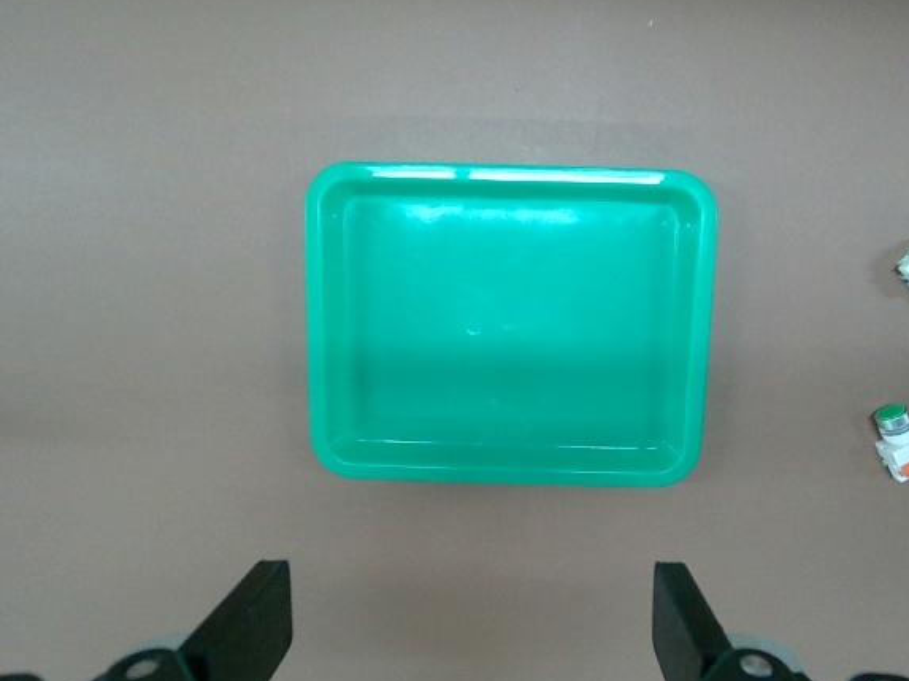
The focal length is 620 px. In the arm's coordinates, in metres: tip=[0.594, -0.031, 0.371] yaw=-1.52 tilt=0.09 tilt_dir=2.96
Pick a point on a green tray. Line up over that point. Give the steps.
Green tray: pixel (510, 315)
Going straight down, the gripper lands at: (509, 339)
Offset right in the image ≈ 0.001 m
Offset up in the image ≈ 0.020 m
Image right, in the arm's axes = (cos(yaw), sin(yaw)) = (cos(-1.52), sin(-1.52)) = (0.051, -0.999)
Image up, in the arm's axes = (-sin(yaw), cos(yaw)) = (0.999, 0.051)
Move = offset right × image right + offset up × image up = 0.001 × (0.051, -0.999) + 0.020 × (0.999, 0.051) = (0.020, 0.000) m
Target = tip + move = (0.594, -0.031) + (0.020, 0.000) = (0.614, -0.031) m
Distance to move = √(0.020² + 0.000²) = 0.02000 m
Lined up to begin with (within 0.02 m)? 0.02000 ≥ 0.02, so no
